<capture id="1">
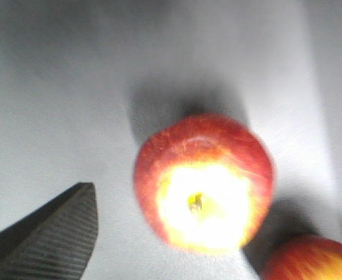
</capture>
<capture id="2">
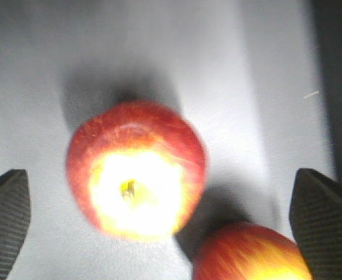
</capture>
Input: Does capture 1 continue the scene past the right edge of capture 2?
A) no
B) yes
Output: A)
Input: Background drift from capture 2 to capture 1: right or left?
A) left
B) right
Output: B)
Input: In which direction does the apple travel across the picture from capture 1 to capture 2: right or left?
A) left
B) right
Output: A)
